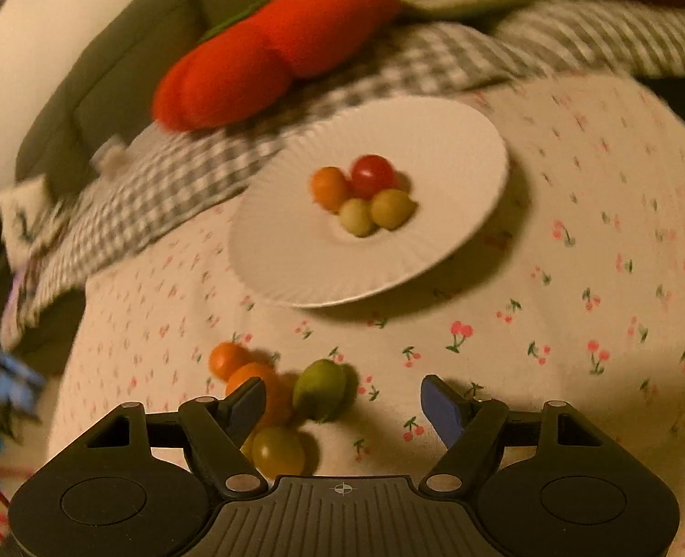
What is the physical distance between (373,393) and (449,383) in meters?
0.04

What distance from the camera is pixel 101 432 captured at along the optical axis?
0.06 metres

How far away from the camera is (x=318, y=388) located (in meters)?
0.17

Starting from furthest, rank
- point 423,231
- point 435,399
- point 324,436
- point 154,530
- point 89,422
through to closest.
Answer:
point 89,422 → point 423,231 → point 324,436 → point 435,399 → point 154,530

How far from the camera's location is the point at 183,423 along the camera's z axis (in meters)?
0.08

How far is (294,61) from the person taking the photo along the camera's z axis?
299 mm

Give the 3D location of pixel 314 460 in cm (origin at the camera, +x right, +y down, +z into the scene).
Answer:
(-1.6, 10.0, 17.0)

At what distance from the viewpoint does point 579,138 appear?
0.682 feet

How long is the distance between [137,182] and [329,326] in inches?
15.74

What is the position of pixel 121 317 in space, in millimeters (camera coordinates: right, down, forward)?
(-280, 45, 368)

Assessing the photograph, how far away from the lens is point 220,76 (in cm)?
29.6

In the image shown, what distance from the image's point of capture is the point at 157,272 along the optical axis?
37.9 centimetres

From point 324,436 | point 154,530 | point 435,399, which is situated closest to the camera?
point 154,530

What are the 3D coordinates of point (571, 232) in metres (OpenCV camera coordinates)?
(0.140, -0.030, 0.175)

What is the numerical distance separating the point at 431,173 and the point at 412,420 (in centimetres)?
17.3

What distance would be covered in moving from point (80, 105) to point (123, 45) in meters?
0.28

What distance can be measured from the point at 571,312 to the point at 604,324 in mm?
20

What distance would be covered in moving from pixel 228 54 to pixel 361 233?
0.25 m

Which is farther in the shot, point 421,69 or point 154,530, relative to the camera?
point 421,69

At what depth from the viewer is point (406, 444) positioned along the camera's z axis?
0.506 ft

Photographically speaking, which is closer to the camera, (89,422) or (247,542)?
(247,542)

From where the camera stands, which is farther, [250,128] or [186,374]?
[250,128]

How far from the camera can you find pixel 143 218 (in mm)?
411
